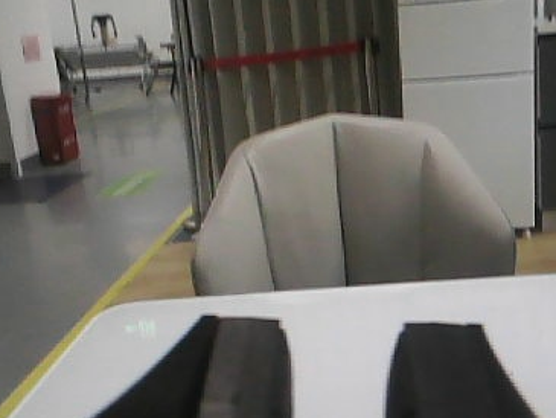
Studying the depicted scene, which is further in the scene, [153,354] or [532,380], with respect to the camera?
[153,354]

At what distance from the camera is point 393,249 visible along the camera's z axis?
46.75 inches

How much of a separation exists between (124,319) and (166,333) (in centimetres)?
8.1

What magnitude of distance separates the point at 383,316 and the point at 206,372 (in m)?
0.760

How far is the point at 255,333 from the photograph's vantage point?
0.363ft

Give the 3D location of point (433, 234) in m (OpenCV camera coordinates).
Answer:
(0.243, 0.039, 1.152)

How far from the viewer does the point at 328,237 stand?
121.4cm

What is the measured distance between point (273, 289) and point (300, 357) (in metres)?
0.413

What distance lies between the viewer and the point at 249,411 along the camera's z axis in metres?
0.092

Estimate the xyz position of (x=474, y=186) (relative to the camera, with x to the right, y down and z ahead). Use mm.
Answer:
(303, -34, 1133)

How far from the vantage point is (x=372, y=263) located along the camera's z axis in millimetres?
1202

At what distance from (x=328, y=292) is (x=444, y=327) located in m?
0.826

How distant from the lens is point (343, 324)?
0.838 metres

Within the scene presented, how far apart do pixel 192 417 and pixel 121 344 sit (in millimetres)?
791

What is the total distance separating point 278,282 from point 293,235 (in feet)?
0.258

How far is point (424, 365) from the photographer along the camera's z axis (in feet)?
0.332

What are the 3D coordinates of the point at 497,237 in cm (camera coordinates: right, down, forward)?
(32.5, 4.2, 108.5)

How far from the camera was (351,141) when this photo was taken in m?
1.222

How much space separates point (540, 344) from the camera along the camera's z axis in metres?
0.735
